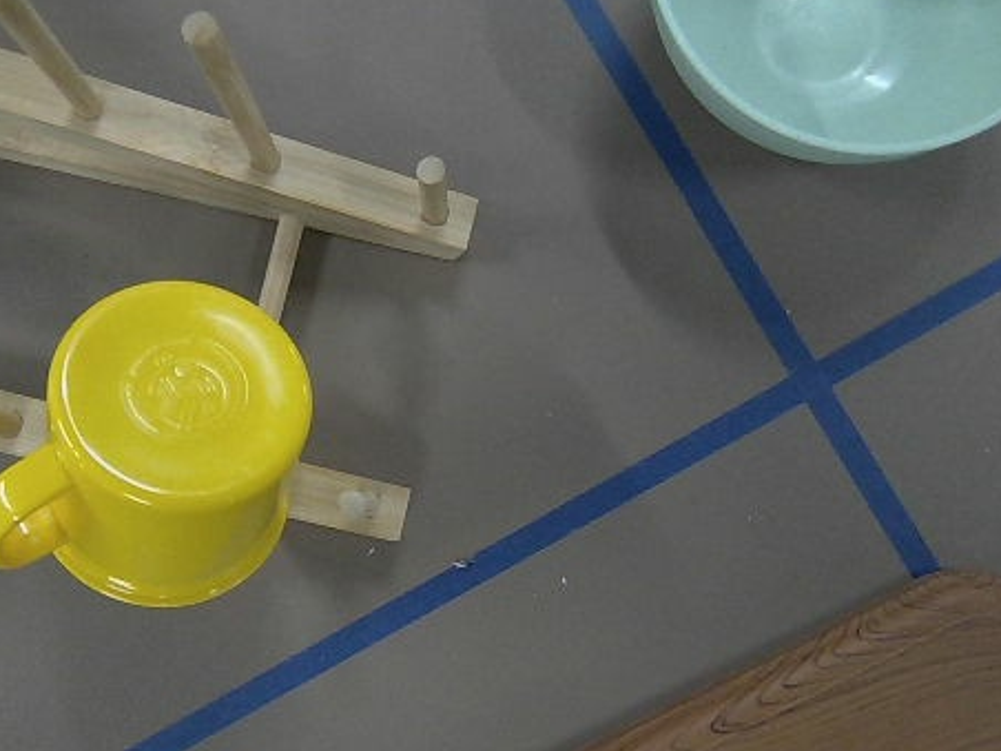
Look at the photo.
| the yellow cup - width | 2.3 in |
| depth to the green bowl | 14.0 in |
| true distance the yellow cup at (153, 495) to the green bowl at (838, 29) | 11.1 in |
